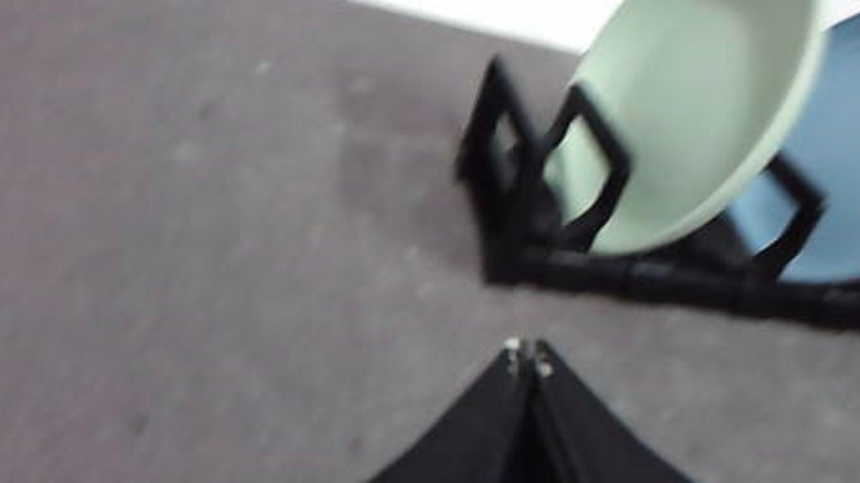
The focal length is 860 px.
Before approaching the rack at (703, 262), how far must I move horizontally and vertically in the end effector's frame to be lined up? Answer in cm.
10.0 centimeters to the right, then 13.4 centimeters down
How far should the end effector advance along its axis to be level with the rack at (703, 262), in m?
about 0.329 meters
